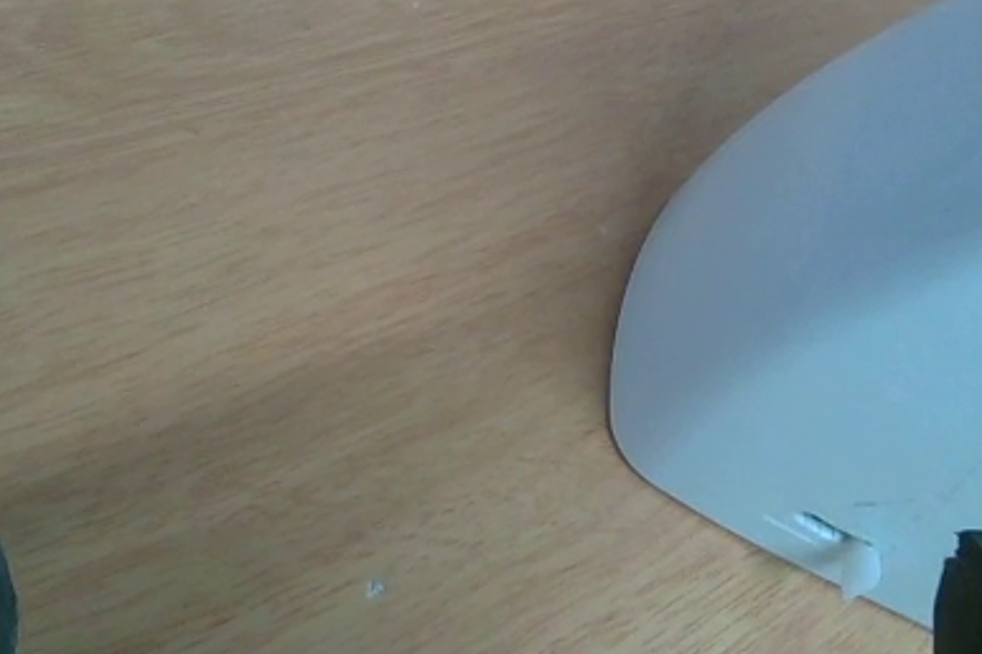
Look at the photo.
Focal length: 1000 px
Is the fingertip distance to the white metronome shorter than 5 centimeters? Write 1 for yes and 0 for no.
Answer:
0
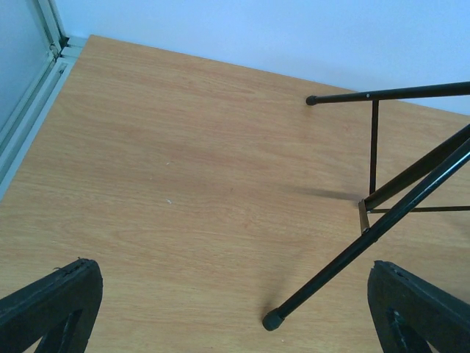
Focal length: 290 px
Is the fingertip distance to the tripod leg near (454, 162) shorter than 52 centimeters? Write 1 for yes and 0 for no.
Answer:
1
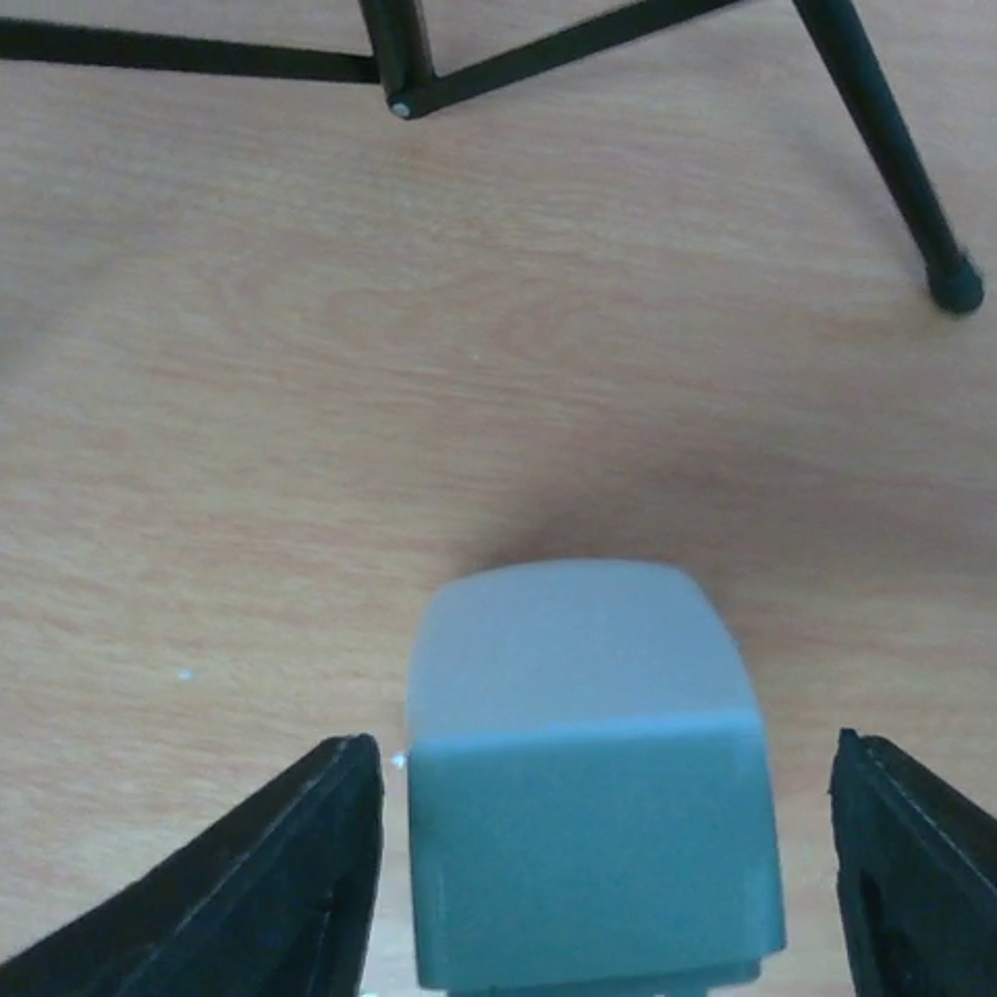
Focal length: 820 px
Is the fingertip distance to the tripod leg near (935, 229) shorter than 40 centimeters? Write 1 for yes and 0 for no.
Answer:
1
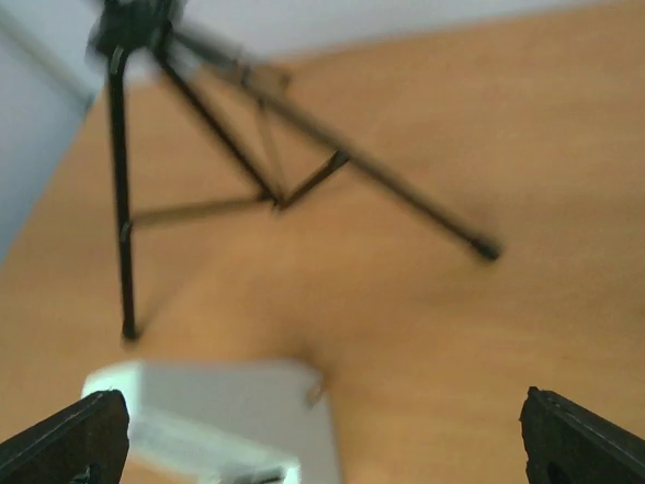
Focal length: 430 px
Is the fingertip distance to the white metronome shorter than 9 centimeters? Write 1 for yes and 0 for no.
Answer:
0
